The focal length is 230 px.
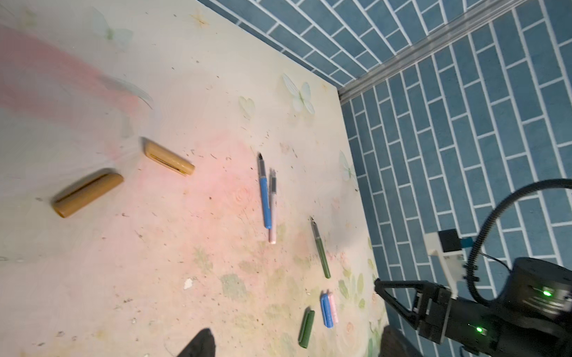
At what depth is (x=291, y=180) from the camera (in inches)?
18.36

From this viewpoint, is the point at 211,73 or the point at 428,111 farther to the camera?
the point at 428,111

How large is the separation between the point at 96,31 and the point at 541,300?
1.801 feet

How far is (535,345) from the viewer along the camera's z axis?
0.23 m

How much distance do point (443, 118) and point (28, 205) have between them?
2.531 ft

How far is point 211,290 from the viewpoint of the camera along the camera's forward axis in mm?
293

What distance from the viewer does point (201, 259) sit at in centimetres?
29.5

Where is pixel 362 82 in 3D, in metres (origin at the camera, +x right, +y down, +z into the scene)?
(0.236, -0.271, 0.742)

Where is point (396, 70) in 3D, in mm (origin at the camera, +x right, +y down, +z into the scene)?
(318, -285, 690)

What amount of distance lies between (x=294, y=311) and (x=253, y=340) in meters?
0.09

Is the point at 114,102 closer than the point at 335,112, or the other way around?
the point at 114,102

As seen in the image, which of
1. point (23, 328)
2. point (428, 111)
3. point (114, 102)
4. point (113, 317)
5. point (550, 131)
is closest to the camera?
point (23, 328)

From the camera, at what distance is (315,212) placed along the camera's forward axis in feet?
1.63

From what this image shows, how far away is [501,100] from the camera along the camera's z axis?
1.777 ft

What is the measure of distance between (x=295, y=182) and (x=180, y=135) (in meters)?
0.23

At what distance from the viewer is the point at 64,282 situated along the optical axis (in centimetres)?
20.5

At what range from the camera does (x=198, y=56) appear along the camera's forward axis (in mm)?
381

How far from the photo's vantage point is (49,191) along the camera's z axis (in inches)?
8.57

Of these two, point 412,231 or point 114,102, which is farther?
point 412,231

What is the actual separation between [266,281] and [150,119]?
26.1 cm

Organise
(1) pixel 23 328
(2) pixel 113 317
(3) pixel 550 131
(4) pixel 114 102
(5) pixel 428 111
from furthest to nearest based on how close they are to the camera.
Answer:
1. (5) pixel 428 111
2. (3) pixel 550 131
3. (4) pixel 114 102
4. (2) pixel 113 317
5. (1) pixel 23 328

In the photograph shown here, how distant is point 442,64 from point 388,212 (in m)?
0.39

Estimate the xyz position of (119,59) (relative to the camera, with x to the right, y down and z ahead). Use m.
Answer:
(-0.192, -0.128, 0.296)
